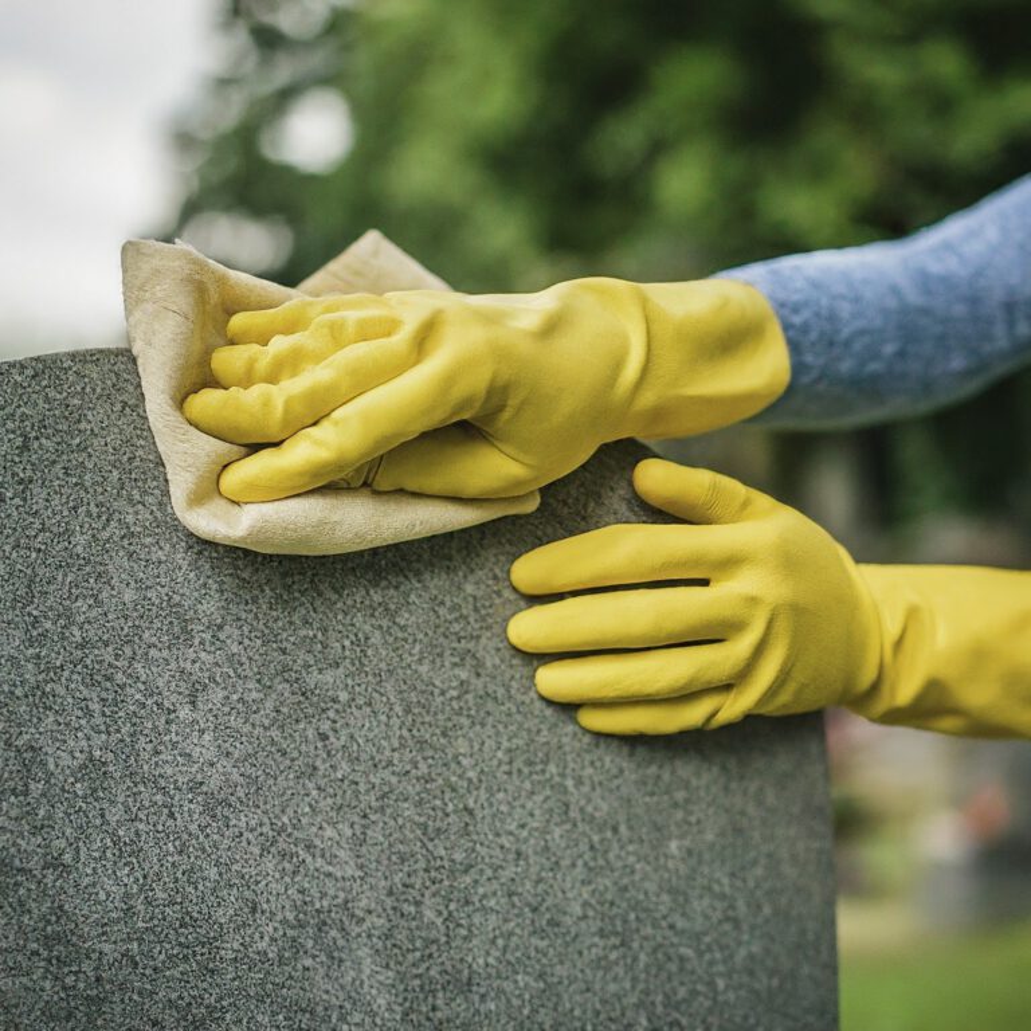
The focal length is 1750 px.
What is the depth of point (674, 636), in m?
0.849
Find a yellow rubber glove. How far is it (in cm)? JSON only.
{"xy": [483, 385], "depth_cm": 76.5}
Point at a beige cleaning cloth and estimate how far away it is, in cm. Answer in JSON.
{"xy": [195, 461], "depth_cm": 76.8}
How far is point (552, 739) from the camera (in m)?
0.874
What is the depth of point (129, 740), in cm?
78.5
